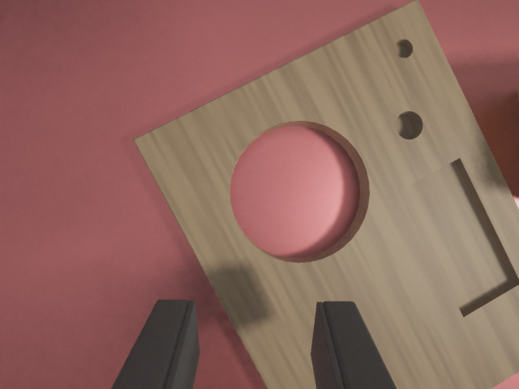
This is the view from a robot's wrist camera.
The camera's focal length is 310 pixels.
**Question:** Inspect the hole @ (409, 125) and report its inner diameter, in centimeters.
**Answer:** 1.0

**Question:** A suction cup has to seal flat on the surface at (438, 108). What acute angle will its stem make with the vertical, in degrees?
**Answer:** 0

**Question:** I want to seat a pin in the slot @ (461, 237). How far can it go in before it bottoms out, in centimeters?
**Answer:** 0.3

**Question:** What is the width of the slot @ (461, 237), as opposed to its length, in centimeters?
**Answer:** 2.5

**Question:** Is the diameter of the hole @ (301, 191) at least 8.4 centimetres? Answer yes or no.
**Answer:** no

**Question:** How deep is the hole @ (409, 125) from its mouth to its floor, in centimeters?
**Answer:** 0.6

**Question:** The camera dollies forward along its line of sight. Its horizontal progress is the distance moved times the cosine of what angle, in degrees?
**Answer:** 85

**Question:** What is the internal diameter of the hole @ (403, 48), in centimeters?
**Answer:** 0.7

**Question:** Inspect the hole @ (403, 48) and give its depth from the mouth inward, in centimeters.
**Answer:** 0.4

